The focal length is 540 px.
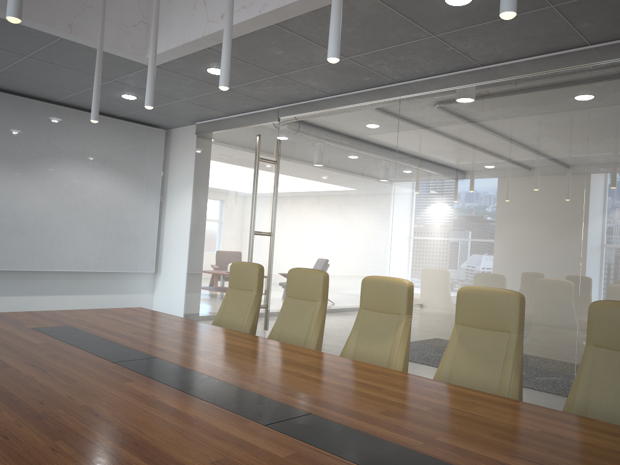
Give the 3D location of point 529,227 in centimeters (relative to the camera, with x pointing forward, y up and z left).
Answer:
(498, 4, -204)

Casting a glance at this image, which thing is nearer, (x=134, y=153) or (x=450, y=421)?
(x=450, y=421)

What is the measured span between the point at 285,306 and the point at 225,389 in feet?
6.84

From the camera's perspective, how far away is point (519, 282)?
5015mm

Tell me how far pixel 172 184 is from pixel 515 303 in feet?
23.5

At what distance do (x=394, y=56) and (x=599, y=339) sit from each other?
337 cm

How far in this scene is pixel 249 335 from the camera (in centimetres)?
400

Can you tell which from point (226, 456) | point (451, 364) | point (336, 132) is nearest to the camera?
point (226, 456)

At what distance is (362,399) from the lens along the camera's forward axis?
8.16 ft

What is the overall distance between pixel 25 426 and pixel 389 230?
4.66 m

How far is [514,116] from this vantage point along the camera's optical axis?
5.15m

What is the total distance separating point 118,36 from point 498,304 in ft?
15.0

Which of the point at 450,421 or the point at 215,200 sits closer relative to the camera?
the point at 450,421

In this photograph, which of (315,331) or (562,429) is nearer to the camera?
(562,429)

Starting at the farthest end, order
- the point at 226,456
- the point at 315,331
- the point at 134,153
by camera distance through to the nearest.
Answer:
the point at 134,153 > the point at 315,331 > the point at 226,456

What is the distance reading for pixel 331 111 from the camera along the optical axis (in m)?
6.80

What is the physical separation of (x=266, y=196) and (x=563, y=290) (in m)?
4.14

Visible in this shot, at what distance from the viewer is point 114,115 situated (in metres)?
8.72

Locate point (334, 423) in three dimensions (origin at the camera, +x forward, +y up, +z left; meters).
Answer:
(2.11, -0.75, -0.10)

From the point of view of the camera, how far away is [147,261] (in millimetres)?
9147

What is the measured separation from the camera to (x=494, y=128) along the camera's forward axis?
5284 millimetres

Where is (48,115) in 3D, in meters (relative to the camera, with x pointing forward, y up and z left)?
(7.92, 1.72, 3.85)

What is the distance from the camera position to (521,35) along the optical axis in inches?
180
